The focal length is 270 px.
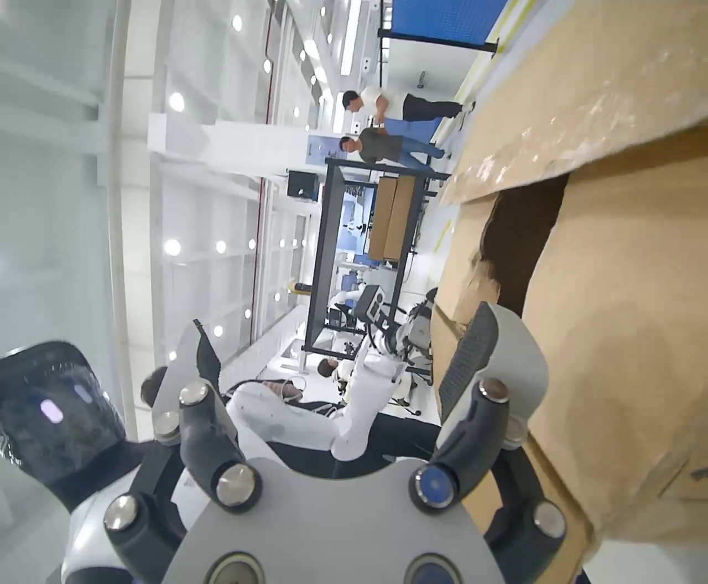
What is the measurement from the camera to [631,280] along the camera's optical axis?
0.094 m

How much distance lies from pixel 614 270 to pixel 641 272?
0.038ft

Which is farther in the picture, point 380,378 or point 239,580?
point 380,378

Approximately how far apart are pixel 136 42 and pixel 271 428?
4.379m

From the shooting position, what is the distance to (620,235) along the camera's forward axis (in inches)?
4.08

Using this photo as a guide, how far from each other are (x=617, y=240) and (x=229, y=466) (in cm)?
15.8

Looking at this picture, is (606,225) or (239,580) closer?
(239,580)

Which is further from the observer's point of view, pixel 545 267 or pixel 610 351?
pixel 545 267

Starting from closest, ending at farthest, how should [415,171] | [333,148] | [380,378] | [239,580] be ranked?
[239,580], [380,378], [415,171], [333,148]

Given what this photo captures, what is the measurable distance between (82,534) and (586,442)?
519 millimetres

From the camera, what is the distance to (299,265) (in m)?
6.346

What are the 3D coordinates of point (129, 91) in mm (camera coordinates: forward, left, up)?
(2985, 2671, 2348)

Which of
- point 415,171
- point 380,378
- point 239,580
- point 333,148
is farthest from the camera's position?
point 333,148

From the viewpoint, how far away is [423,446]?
1.012 meters

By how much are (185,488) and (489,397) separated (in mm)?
430

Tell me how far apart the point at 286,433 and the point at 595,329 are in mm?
696

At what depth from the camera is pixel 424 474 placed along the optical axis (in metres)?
0.058

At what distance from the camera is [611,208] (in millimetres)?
113

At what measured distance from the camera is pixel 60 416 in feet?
1.183

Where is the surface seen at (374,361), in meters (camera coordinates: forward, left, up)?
(0.597, -0.052, -0.170)

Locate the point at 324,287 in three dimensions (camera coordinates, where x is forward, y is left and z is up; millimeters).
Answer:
(1113, 111, -11)

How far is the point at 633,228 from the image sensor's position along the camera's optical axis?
0.326 ft

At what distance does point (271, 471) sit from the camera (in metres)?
0.060
